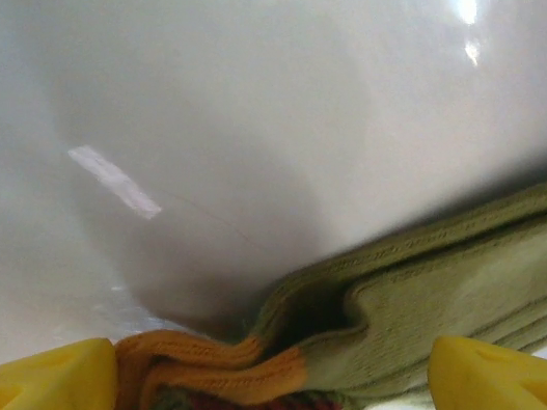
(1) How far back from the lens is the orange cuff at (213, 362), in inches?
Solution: 3.7 inches
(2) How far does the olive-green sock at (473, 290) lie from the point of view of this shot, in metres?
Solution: 0.120 metres
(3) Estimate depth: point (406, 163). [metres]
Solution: 0.094 metres
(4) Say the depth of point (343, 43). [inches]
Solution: 2.8 inches
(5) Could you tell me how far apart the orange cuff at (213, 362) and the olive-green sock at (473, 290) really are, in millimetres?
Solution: 78 millimetres
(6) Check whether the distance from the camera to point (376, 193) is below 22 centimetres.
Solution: Yes
